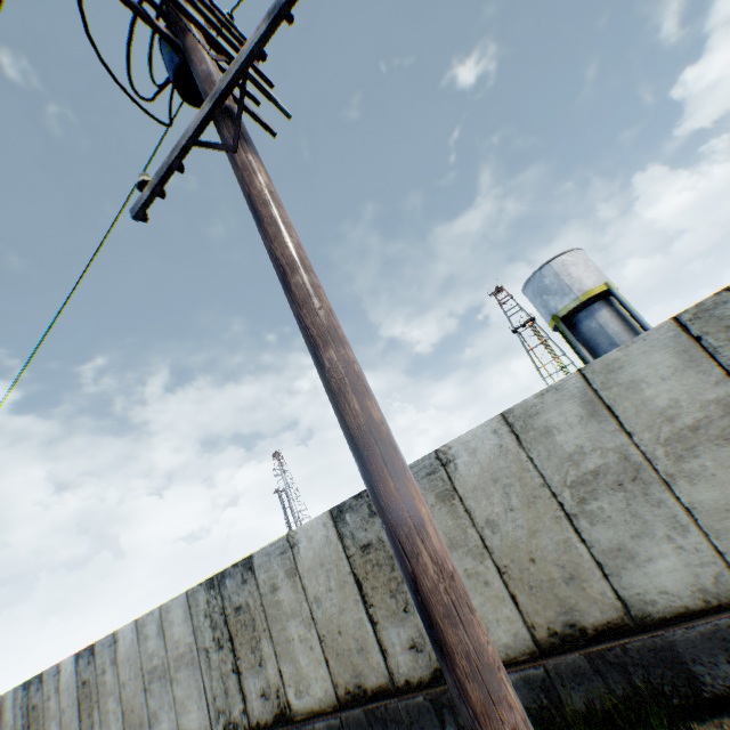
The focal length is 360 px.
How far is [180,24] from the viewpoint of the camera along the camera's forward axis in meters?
3.26

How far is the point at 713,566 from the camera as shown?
160 inches

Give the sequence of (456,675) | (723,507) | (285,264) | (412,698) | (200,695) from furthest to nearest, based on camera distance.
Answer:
(200,695) > (412,698) > (723,507) > (285,264) > (456,675)

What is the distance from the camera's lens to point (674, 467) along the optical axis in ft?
14.3

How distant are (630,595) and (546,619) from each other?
1069 mm

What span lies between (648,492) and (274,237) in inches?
203

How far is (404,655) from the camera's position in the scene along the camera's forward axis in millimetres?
5754

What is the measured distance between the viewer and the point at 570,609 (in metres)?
4.70

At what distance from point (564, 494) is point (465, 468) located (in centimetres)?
135

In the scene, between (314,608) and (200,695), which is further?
(200,695)

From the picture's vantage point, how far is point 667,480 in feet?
14.3

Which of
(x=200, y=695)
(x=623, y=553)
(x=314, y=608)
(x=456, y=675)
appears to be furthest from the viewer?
(x=200, y=695)

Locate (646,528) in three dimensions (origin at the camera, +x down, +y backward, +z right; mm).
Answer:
(1979, -4414, 3400)

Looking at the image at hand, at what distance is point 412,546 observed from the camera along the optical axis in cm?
143

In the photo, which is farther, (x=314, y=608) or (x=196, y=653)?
(x=196, y=653)

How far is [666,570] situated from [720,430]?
1743mm

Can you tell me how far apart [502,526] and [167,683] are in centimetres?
916

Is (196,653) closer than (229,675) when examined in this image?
No

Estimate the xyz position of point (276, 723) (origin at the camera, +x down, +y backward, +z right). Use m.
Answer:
(6.73, -6.85, -1.66)

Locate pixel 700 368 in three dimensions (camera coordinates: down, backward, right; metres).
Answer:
(0.05, -4.36, 4.01)

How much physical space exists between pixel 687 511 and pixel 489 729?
14.9 feet

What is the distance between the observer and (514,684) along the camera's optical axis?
487 cm

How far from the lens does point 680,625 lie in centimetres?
411
